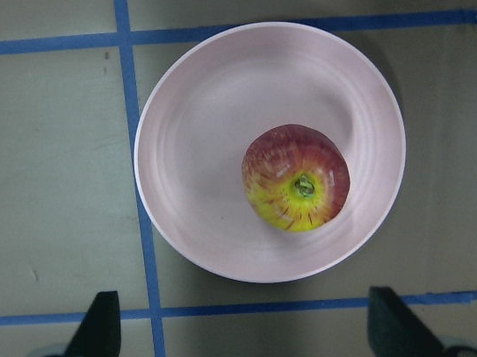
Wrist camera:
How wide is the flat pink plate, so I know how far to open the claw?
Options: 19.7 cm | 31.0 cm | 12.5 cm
19.7 cm
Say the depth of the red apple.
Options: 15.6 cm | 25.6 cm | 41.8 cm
25.6 cm
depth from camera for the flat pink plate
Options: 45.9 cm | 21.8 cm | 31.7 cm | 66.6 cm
31.7 cm
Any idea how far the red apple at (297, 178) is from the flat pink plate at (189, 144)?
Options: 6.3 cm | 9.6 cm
9.6 cm
